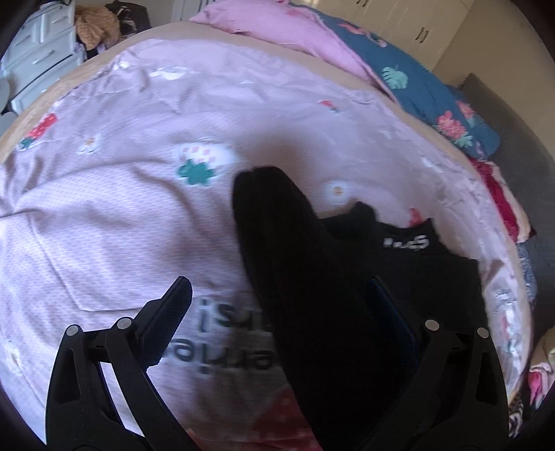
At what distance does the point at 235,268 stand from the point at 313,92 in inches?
14.64

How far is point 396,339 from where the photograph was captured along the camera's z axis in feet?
0.226

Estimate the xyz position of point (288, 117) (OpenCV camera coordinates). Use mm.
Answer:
(16, -150, 284)

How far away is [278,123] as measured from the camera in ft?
0.879

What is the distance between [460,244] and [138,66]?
697mm

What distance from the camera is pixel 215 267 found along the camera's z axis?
0.502 feet

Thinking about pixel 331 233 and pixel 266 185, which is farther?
pixel 331 233

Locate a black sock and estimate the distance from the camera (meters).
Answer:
[277, 222], 0.154 meters

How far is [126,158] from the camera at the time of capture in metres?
0.168

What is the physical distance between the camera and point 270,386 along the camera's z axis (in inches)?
4.85

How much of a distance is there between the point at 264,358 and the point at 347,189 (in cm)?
20.2

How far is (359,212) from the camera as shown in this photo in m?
0.209

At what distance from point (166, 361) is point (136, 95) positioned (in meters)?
0.324

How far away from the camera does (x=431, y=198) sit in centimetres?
32.9

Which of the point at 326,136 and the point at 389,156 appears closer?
the point at 326,136

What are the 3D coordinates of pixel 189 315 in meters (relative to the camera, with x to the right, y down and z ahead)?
(-0.061, 0.065, 0.129)

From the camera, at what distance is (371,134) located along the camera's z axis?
361 mm

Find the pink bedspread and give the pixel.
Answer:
[121,207]

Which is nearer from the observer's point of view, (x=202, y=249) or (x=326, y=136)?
(x=202, y=249)
